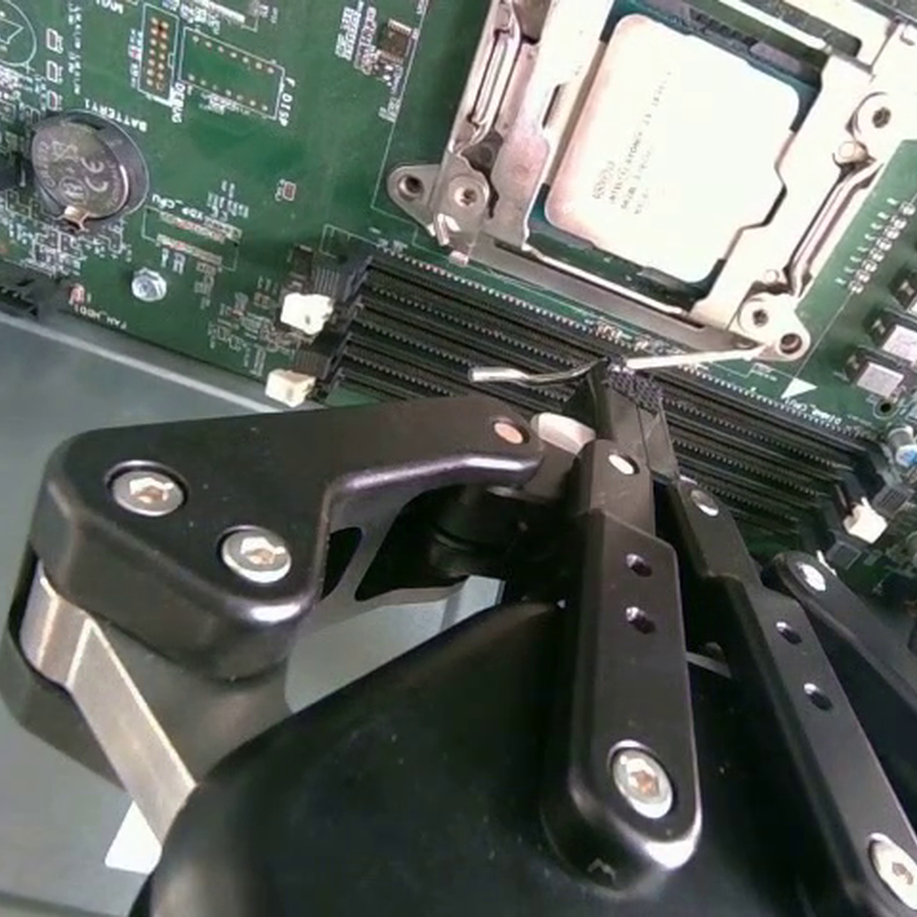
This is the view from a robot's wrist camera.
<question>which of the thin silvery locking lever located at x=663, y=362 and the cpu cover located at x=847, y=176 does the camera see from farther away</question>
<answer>thin silvery locking lever</answer>
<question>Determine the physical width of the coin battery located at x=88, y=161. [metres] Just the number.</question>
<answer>0.024</answer>
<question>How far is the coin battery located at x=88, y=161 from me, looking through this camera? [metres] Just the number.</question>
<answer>0.158</answer>
